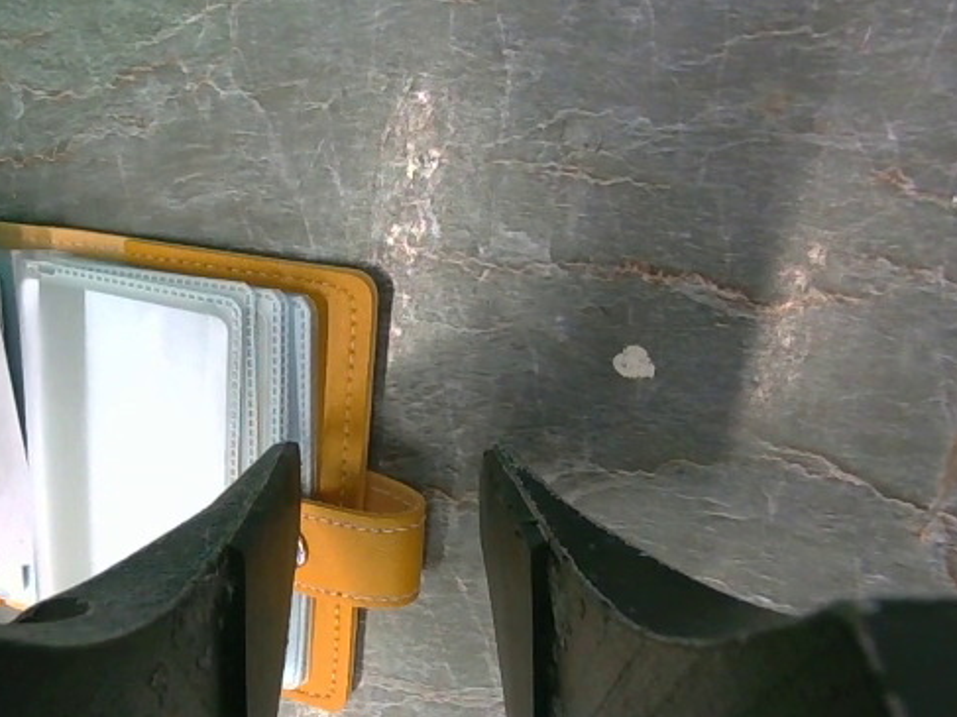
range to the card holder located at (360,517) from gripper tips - 13 mm
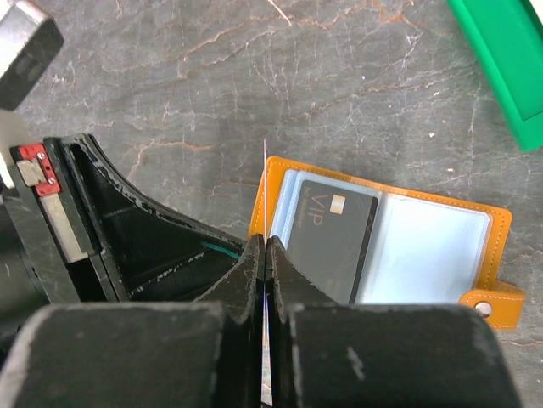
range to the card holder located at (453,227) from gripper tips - 122 mm
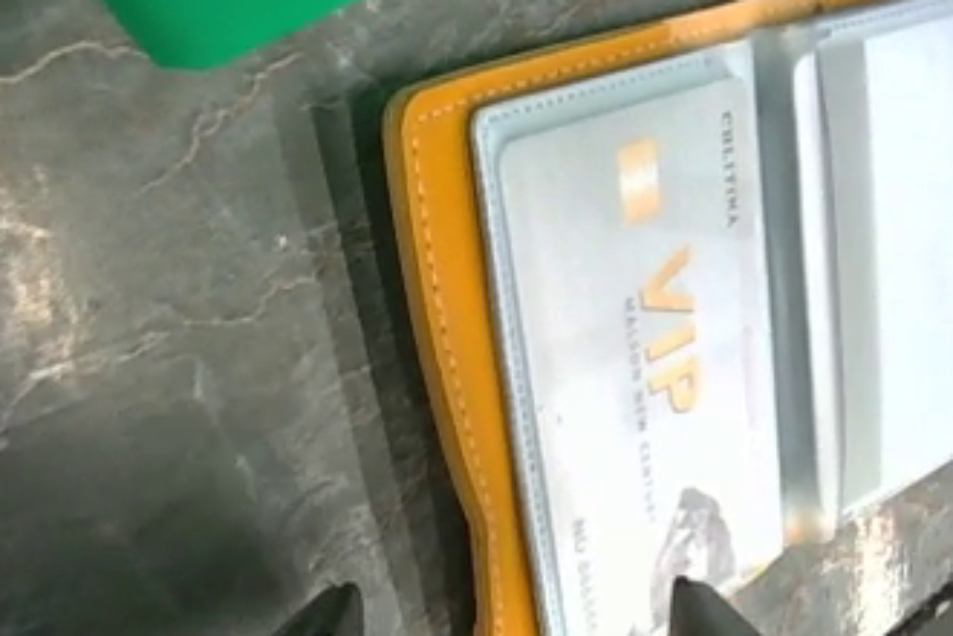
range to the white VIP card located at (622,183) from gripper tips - 64 mm
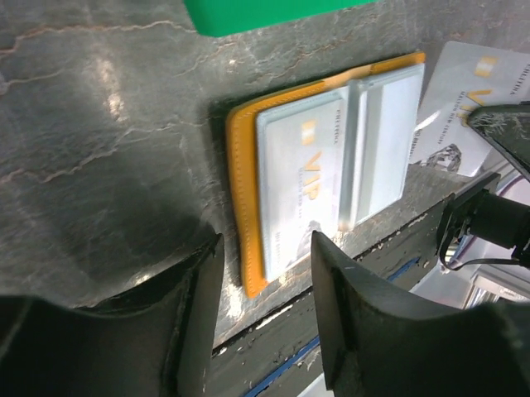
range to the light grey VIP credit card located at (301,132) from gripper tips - 52 mm
